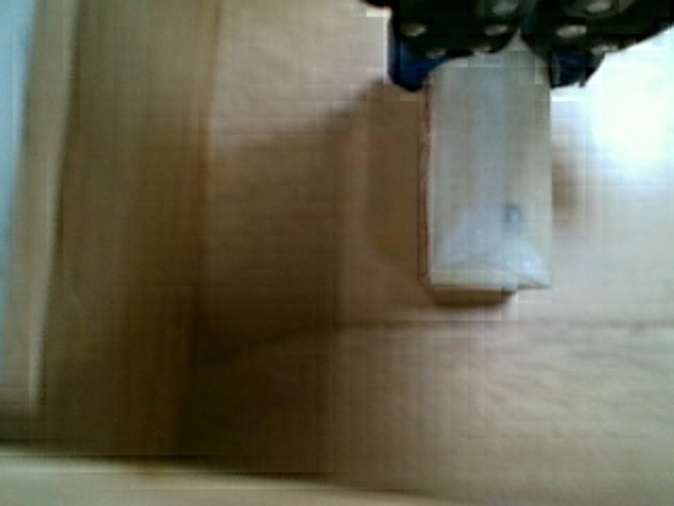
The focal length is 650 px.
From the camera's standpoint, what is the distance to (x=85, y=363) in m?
0.131

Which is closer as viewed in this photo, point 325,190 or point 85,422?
point 85,422

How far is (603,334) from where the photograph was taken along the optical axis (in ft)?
0.617

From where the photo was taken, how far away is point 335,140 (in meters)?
0.197

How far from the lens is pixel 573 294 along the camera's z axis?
189 millimetres

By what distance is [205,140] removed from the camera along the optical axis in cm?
19.6

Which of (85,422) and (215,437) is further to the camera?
(215,437)

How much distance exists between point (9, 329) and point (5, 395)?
0.036 ft

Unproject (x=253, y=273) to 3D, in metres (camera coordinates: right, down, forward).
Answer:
(-0.025, 0.006, 0.196)

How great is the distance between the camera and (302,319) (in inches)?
7.65

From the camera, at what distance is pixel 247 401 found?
0.194 metres

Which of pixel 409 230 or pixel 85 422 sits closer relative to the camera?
pixel 85 422

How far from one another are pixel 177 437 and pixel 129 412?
0.039 m

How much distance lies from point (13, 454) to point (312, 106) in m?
0.131

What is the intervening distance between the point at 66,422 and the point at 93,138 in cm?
5.5

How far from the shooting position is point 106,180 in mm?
133

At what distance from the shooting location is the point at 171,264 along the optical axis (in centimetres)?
17.5

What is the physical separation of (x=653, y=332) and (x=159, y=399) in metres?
0.140

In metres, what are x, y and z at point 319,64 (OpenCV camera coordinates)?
(-0.005, -0.058, 0.199)

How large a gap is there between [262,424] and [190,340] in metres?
0.033

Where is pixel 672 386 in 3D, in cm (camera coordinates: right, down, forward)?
(9.6, 3.8, 18.5)
